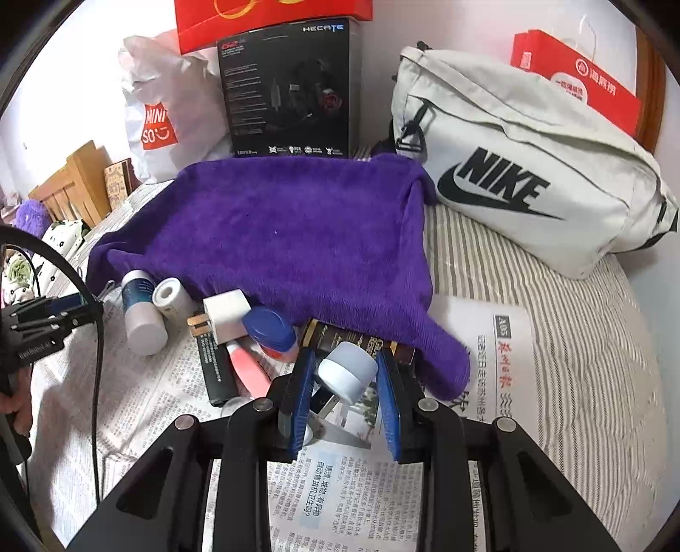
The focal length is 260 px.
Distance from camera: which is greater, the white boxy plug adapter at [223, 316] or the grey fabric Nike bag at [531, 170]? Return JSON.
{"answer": "grey fabric Nike bag"}
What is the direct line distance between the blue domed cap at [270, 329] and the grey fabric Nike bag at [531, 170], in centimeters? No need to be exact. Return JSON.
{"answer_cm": 26}
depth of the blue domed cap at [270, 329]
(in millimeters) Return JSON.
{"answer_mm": 149}
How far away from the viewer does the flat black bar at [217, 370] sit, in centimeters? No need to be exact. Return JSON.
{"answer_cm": 15}
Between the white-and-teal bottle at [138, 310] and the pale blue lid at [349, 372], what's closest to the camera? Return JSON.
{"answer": "pale blue lid"}
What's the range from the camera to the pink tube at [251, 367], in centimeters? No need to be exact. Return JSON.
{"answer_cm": 15}
